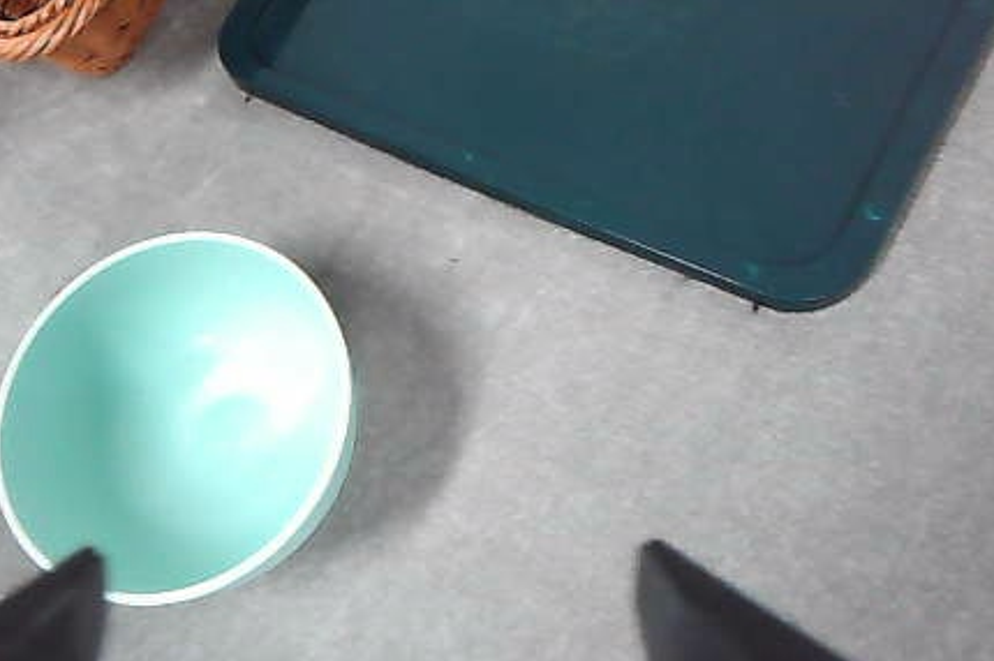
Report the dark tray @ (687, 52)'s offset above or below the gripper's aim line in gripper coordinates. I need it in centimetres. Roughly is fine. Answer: Up: 3 cm.
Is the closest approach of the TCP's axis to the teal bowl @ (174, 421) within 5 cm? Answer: No.
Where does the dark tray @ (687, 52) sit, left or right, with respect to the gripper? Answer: Right.
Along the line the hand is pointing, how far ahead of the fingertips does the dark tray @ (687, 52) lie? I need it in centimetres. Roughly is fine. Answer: 29 cm.
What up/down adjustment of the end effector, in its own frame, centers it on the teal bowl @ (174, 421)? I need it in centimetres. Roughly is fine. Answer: Down: 10 cm.
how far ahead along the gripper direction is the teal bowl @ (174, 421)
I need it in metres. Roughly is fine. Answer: 0.24 m.
